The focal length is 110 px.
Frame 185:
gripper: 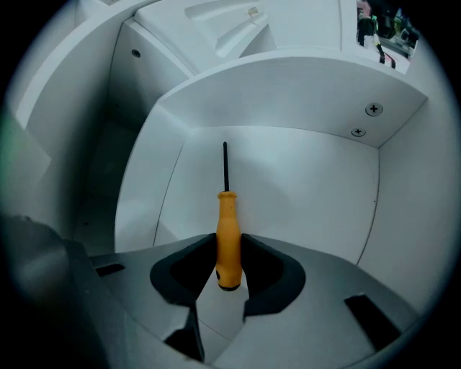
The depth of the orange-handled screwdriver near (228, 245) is 3.8 inches.
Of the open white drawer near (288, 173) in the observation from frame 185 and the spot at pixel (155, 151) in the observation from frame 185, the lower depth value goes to the open white drawer near (288, 173) in the observation from frame 185.
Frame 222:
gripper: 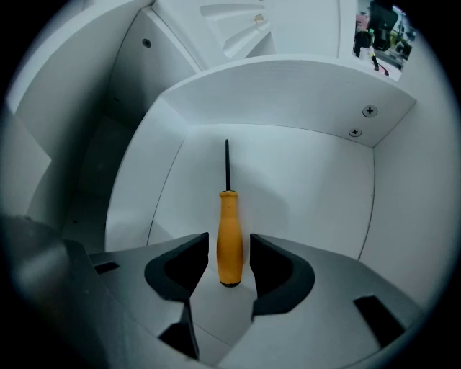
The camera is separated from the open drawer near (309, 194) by 3.8 inches.
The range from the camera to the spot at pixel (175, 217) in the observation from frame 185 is 6.7 inches.
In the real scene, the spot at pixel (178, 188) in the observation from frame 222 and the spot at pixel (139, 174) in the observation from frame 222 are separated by 2.6 inches, point to point.
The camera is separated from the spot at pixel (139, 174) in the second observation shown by 5.6 inches.
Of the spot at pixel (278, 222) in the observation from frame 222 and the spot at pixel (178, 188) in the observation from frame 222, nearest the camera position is the spot at pixel (278, 222) in the observation from frame 222.
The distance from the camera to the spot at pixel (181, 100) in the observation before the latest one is 4.6 inches.
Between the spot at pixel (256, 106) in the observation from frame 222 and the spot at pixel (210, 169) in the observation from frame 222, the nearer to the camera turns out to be the spot at pixel (256, 106) in the observation from frame 222.
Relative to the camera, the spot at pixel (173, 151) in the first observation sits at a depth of 7.4 inches.
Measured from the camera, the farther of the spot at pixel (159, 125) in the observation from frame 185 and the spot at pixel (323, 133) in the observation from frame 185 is the spot at pixel (159, 125) in the observation from frame 185.
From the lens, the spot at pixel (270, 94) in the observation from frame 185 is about 3.0 inches away.
